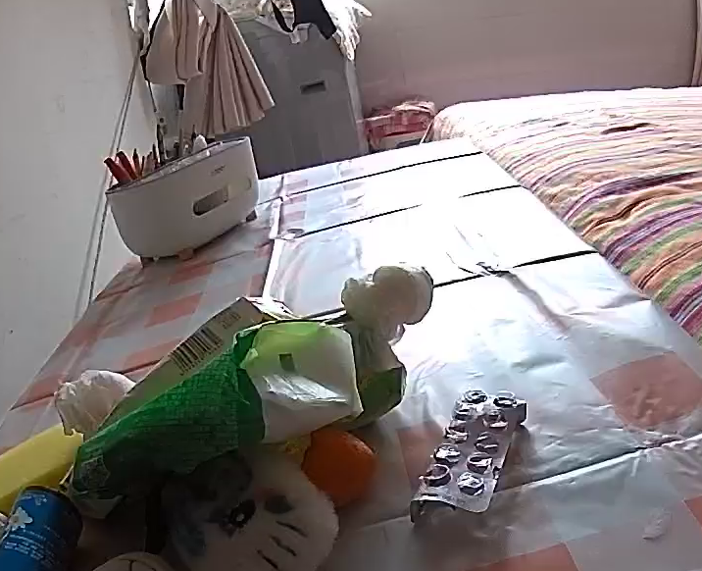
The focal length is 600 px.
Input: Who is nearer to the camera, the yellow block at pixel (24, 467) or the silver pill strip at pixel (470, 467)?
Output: the silver pill strip
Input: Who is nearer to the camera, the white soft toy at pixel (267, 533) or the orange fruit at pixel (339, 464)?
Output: the white soft toy
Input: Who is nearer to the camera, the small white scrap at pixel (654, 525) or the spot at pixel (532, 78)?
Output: the small white scrap at pixel (654, 525)
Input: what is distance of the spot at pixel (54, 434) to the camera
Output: approx. 36.6 centimeters
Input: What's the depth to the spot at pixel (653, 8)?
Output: approx. 250.6 centimeters
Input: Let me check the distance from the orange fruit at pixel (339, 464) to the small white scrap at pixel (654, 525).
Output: approx. 14.0 centimeters
